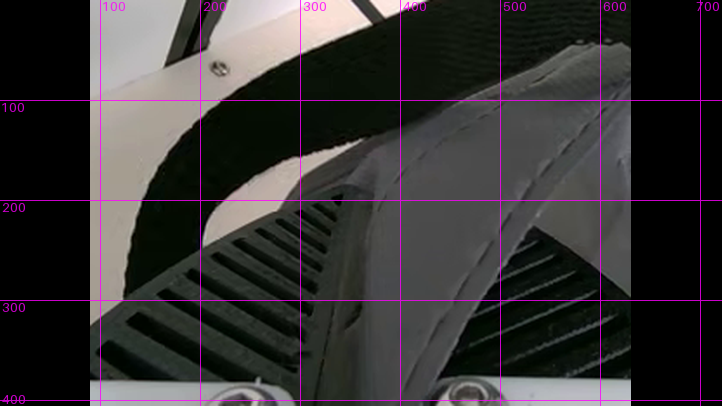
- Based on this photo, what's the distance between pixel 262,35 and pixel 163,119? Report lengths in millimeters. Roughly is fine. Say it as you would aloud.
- One hundred sixteen millimetres
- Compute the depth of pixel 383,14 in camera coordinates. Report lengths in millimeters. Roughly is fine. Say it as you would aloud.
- Six hundred twenty-six millimetres
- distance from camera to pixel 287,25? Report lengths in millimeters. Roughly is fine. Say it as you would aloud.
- Five hundred seventy-five millimetres
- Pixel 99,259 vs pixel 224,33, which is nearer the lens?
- Pixel 99,259
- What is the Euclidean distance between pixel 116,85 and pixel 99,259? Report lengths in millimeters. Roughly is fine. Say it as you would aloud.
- One hundred twenty-seven millimetres
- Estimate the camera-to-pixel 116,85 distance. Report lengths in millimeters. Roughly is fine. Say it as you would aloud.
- Four hundred ninety-one millimetres
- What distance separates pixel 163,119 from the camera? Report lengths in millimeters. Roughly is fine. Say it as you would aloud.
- Four hundred ninety-six millimetres
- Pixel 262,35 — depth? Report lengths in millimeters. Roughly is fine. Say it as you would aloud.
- Five hundred fifty-nine millimetres
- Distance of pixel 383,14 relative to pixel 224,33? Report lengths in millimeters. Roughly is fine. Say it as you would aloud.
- One hundred sixty-three millimetres
